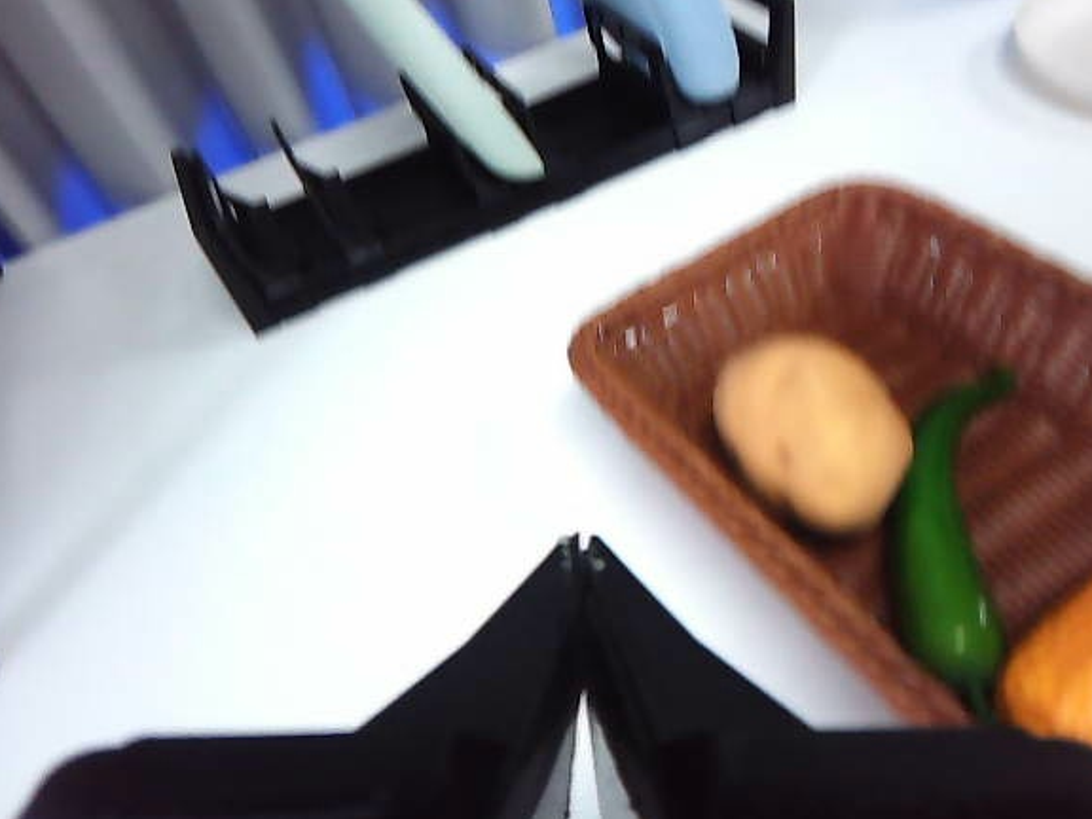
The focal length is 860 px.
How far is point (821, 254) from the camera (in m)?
0.44
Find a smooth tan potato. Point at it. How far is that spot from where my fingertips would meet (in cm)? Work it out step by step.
Where the fingertips would meet: at (580, 565), depth ≈ 13.3 cm
Smooth tan potato: at (818, 433), depth ≈ 32.1 cm
Forward = object depth - fingertip depth = 32.1 - 13.3 = 18.8 cm
Right of the fingertips ≈ 8.8 cm
Down from the fingertips ≈ -1.2 cm
Distance = √(forward² + right² + down²) = √(18.8² + 8.8² + (-1.2)²) = 20.8 cm
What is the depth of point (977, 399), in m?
0.37
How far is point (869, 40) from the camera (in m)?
0.66
